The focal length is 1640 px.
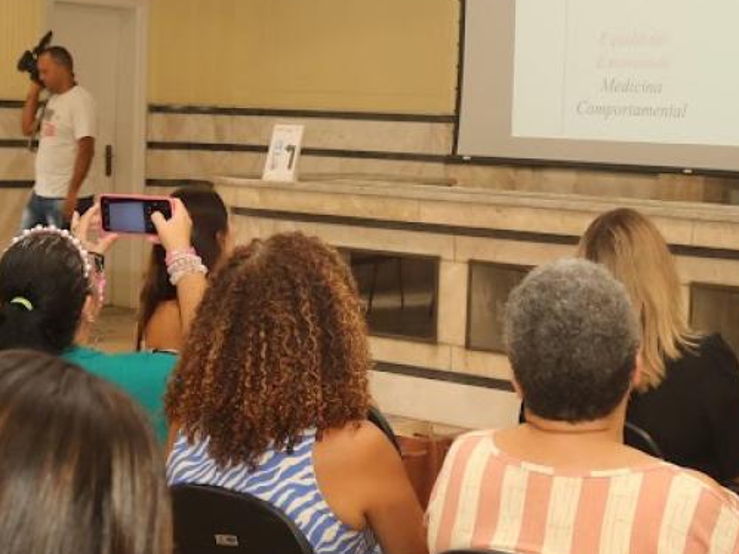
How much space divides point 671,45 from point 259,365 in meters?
5.12

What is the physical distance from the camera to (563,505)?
7.51ft

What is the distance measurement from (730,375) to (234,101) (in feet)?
25.7

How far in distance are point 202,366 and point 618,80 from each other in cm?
518

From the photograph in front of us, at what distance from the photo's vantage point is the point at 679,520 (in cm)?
222

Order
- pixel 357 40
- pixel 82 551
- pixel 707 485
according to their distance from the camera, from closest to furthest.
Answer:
1. pixel 82 551
2. pixel 707 485
3. pixel 357 40

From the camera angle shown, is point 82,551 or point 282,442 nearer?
point 82,551

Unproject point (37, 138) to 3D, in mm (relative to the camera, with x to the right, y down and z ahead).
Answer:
(-1968, -820, 9852)

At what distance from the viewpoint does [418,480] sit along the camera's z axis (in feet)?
10.4

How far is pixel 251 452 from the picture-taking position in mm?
2624

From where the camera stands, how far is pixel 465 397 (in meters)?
7.41

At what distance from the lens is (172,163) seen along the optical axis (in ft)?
37.1

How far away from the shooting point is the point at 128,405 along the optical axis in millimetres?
1286

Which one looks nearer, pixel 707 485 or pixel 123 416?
pixel 123 416

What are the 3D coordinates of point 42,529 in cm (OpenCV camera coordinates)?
(-23, 18, 117)

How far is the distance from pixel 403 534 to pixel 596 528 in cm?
47

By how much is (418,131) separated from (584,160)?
253 cm

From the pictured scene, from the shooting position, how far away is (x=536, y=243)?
23.2ft

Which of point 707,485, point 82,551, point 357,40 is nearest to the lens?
point 82,551

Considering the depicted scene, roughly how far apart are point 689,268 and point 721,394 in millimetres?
3196

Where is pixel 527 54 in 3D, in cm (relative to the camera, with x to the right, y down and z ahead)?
(77, -108, 794)

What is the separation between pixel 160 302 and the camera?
3933 mm

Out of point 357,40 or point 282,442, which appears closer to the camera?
point 282,442
